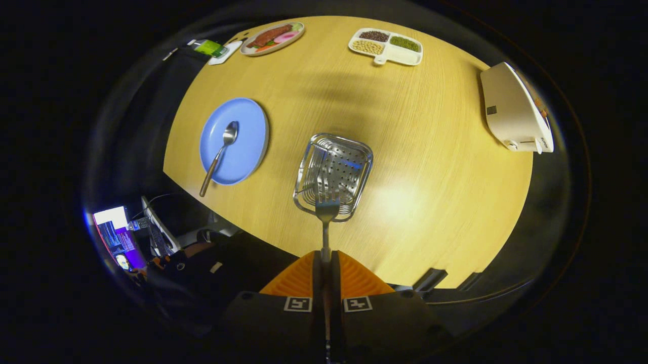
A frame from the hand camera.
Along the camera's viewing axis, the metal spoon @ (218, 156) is 30.9 centimeters out.
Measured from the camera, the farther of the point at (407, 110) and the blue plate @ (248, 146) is the blue plate @ (248, 146).
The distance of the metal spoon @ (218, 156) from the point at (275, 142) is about 14.6 centimeters.
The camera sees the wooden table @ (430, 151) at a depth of 22.8 centimeters.
